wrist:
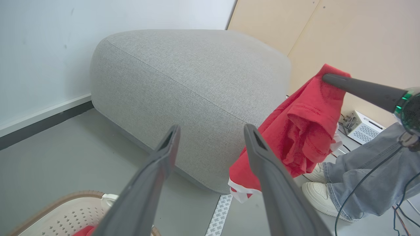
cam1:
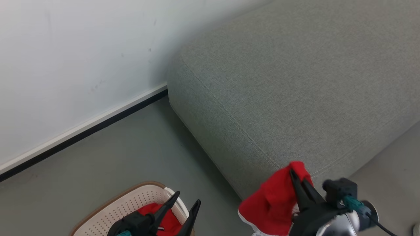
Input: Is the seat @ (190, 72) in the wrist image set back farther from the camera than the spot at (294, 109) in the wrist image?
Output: Yes.
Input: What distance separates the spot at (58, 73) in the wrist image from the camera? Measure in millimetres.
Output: 450
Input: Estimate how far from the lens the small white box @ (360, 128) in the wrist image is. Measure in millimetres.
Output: 1131
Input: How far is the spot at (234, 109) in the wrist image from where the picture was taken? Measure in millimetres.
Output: 360
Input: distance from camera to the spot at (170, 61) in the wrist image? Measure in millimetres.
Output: 397
